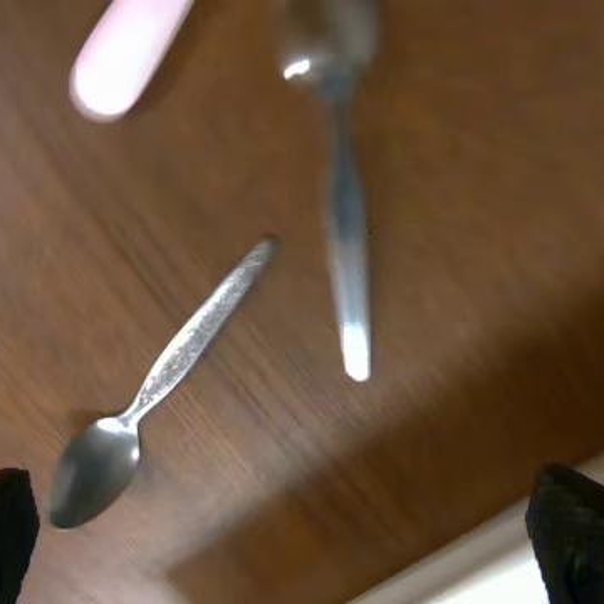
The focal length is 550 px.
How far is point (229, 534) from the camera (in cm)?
22.6
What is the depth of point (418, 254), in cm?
19.2
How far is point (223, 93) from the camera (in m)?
0.18
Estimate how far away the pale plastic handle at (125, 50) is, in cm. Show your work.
Physical size ≈ 2.2 cm
Opposite edges: (92, 31), (156, 68)
Size in pixels = √((156 - 92)² + (68 - 31)²) = 74 px
Depth = focal length · physical size / size in pixels = 550 · 2.2 / 74 = 16.4 cm
